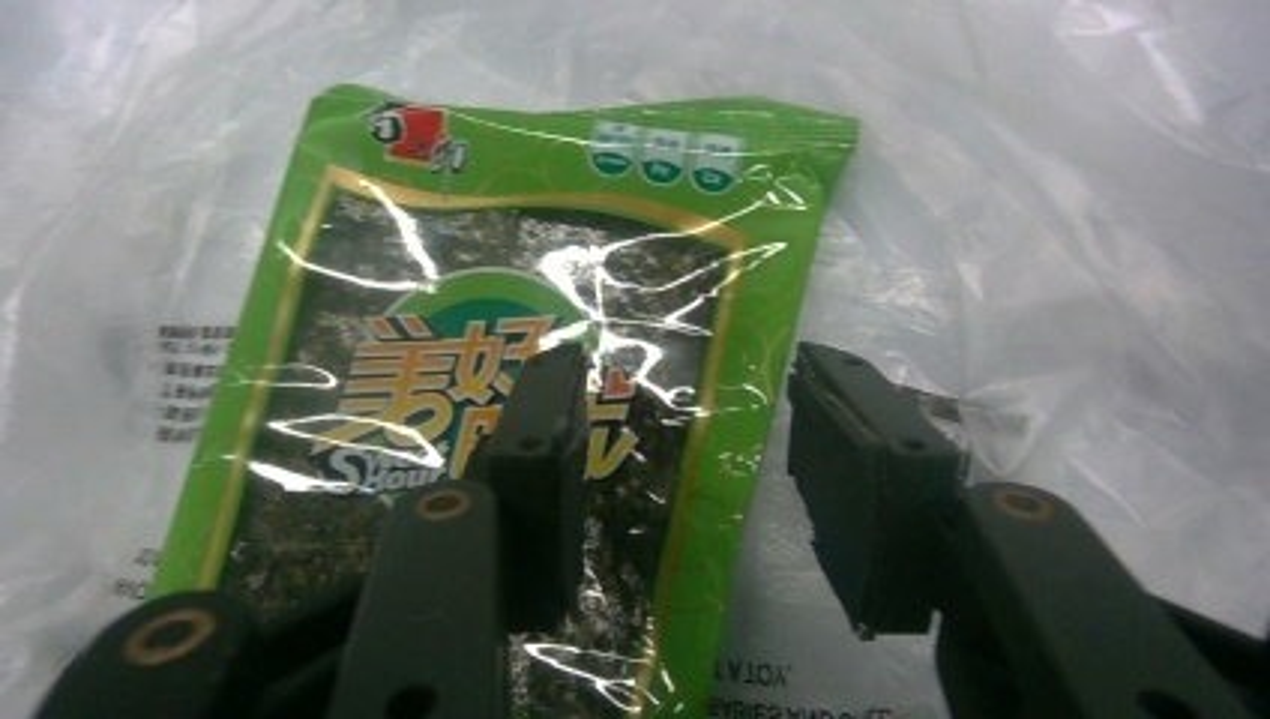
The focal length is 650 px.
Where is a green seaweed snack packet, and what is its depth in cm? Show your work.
Pixel: (492, 232)
Edge pixels: (248, 302), (766, 438)
Size in the image = sqrt((766 - 248)^2 + (438 - 302)^2) = 536 px
Physical size ≈ 10.2 cm
Distance from the camera = focal length * physical size / size in the image = 650 * 10.2 / 536 = 12.4 cm
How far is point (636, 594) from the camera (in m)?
0.110
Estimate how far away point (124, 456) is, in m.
0.137
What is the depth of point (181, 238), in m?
0.154
